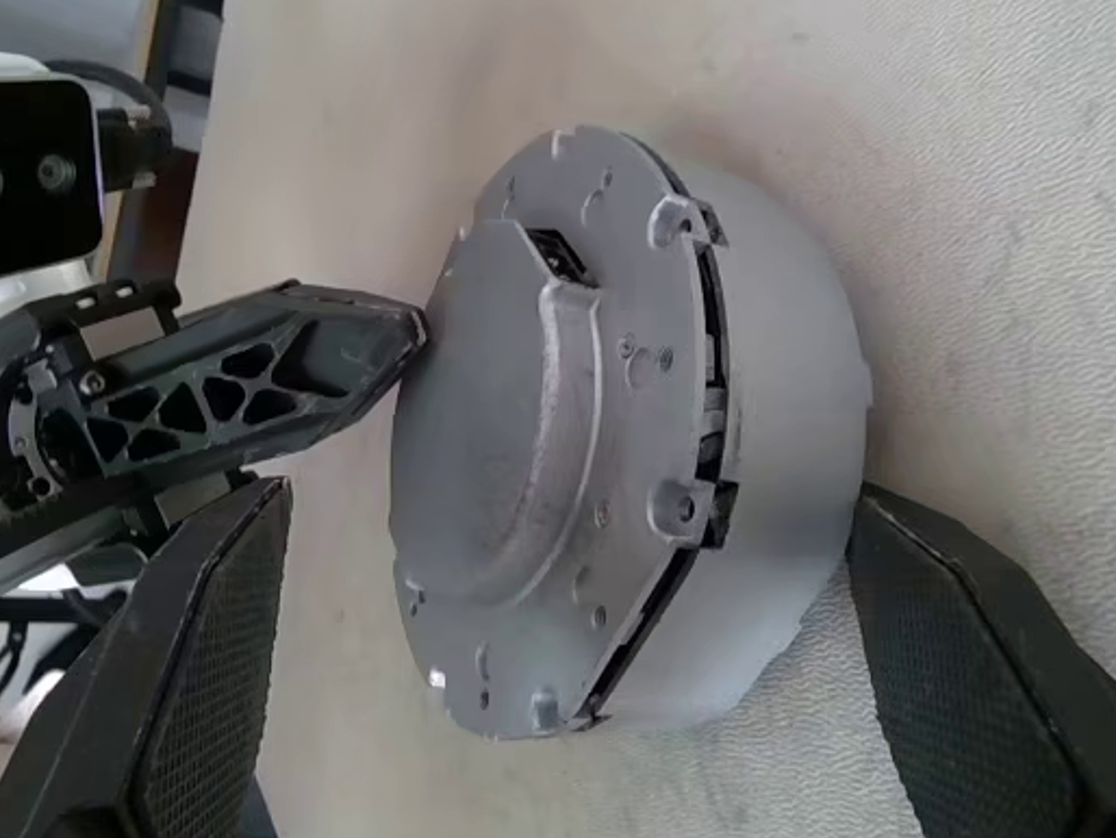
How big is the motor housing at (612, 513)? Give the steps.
True span ≈ 6.9 cm
Opposite edges: (564, 733), (689, 169)
Span in pixels = √((689 − 564)² + (733 − 169)²) = 578 px
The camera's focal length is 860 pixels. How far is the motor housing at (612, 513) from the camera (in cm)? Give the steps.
Depth = focal length × true span ÷ span in pixels = 860 × 6.9 ÷ 578 = 10.3 cm
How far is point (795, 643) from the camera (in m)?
0.11
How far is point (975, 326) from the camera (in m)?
0.10
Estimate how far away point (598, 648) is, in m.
0.10
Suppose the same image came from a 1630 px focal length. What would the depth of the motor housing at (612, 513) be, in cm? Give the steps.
Depth = focal length × true span ÷ span in pixels = 1630 × 6.9 ÷ 578 = 19.5 cm
